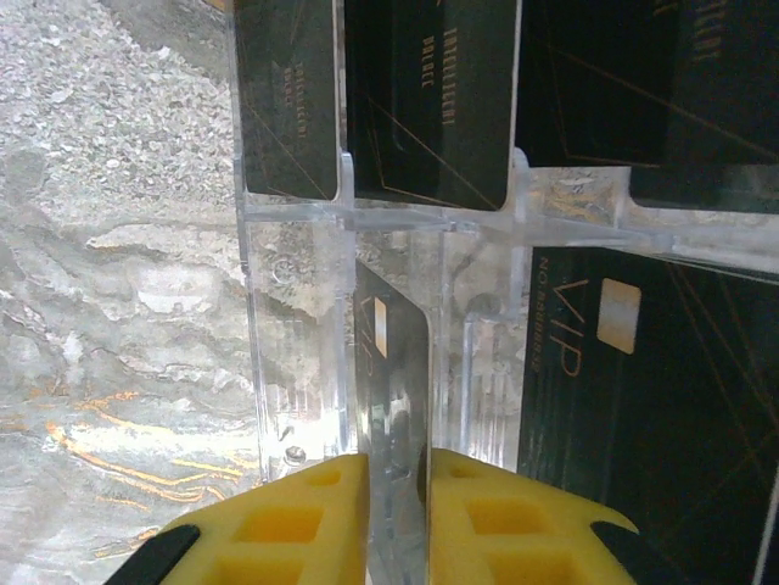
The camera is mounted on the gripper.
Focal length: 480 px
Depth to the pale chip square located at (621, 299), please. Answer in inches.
3.1
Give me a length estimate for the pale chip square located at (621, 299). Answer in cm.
1.1
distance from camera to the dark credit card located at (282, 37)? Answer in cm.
10.2
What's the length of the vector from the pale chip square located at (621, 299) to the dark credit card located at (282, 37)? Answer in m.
0.087
